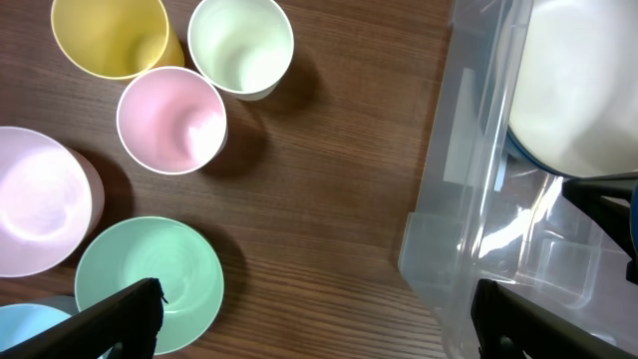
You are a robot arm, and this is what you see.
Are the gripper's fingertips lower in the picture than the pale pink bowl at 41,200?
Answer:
Yep.
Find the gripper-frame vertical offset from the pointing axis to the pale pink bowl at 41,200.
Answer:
Move the gripper 7.4 cm down.
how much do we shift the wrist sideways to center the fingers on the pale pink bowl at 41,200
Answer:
It comes to 25.5 cm to the left.
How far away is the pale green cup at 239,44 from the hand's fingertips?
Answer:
I estimate 27.7 cm.
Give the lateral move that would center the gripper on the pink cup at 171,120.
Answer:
Around 13.8 cm to the left.
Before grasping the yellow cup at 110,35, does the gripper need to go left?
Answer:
yep
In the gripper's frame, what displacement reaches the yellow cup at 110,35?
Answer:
It's 17.6 cm to the left, 6.3 cm up and 22.5 cm forward in the gripper's frame.
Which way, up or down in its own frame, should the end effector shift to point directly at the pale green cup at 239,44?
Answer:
The gripper should go up.
